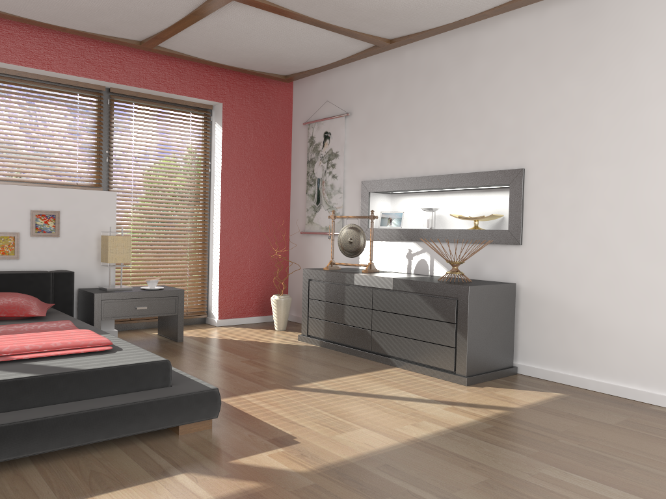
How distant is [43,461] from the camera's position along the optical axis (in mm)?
2210

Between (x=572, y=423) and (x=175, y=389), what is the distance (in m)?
1.91

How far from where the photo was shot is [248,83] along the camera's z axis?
5.56 m

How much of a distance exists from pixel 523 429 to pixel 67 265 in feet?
11.6

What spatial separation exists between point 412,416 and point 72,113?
3752 millimetres

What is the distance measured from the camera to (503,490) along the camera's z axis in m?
2.06

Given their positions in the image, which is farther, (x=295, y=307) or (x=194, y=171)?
(x=295, y=307)

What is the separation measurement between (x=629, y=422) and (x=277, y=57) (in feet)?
11.7

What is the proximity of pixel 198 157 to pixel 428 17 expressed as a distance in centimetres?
267

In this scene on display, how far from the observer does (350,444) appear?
8.10 feet

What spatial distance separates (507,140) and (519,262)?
2.76 ft

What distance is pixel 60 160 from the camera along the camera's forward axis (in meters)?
4.69

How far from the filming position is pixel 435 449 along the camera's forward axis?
2442 millimetres

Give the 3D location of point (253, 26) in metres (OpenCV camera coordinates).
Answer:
(-0.56, -1.57, 4.06)

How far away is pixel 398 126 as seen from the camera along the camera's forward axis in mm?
4742

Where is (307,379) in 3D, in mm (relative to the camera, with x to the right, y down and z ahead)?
(-155, 802, 3564)

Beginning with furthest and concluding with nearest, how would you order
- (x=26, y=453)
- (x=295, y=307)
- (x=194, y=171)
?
(x=295, y=307) > (x=194, y=171) > (x=26, y=453)

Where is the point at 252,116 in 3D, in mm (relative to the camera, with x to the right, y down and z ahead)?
(-781, -1293, 5609)

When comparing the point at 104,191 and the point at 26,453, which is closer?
the point at 26,453

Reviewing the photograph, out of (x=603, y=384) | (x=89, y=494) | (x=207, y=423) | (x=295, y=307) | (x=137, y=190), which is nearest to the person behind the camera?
(x=89, y=494)

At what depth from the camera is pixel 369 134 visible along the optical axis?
5.02 metres

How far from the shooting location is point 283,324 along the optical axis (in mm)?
5280
